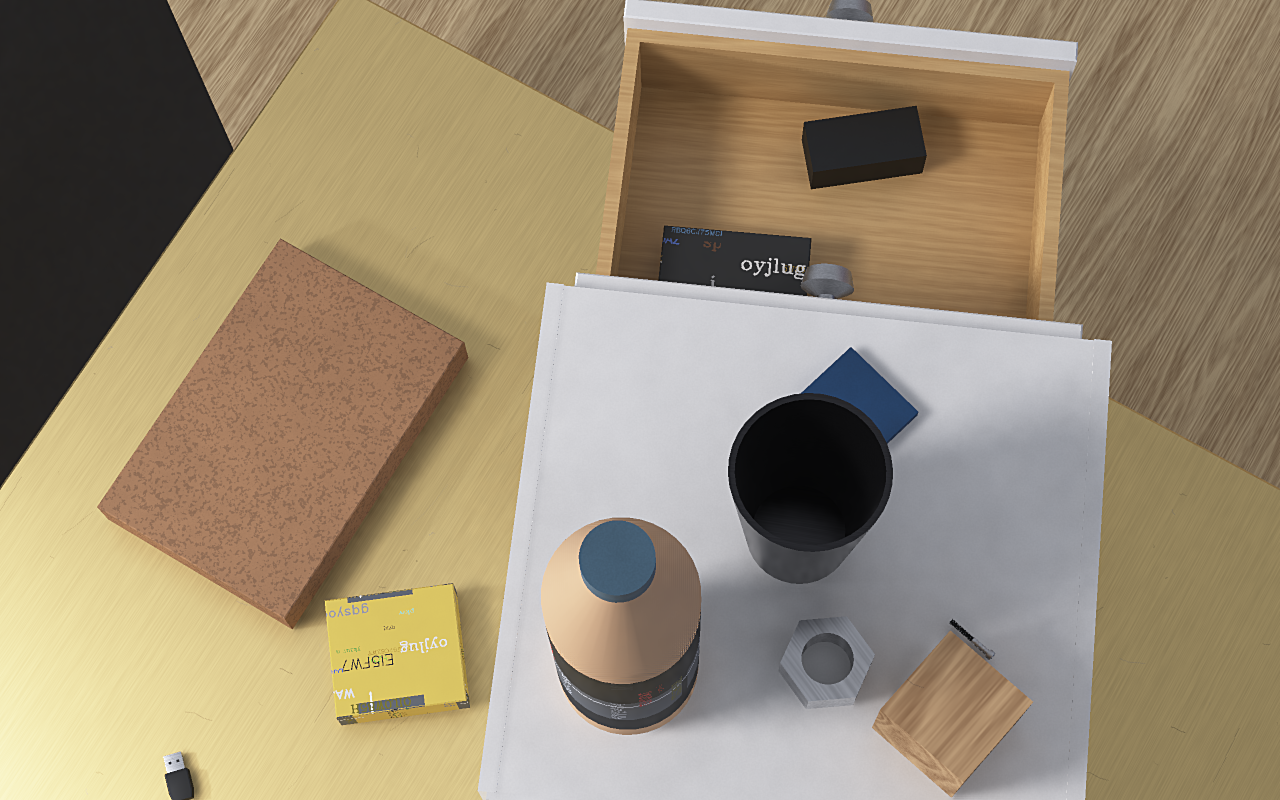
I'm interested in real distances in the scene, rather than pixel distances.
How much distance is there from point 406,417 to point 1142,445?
1.647ft

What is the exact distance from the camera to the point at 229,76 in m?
2.728

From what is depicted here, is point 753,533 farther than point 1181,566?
No

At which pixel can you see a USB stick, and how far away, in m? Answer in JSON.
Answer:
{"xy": [178, 777], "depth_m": 1.542}

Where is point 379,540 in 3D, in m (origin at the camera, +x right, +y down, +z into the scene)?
(-0.177, 0.095, 1.597)

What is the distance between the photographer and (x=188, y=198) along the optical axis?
227.7 cm

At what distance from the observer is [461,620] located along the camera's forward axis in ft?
5.182

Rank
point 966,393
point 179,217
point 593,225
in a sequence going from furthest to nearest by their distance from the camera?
point 179,217 > point 593,225 > point 966,393

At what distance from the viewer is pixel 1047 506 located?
1.138m

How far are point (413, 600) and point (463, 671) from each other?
2.30 inches

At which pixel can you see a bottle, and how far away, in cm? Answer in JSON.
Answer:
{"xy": [623, 623], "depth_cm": 94.1}

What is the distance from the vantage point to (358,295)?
5.296 ft

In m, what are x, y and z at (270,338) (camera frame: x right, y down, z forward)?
(-0.252, -0.042, 1.606)

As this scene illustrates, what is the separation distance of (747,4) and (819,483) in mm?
1692

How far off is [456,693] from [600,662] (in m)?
0.591

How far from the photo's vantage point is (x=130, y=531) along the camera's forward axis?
1.593 metres

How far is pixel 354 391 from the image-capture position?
5.227ft

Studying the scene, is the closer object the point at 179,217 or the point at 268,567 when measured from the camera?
the point at 268,567

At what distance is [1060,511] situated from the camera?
3.730ft
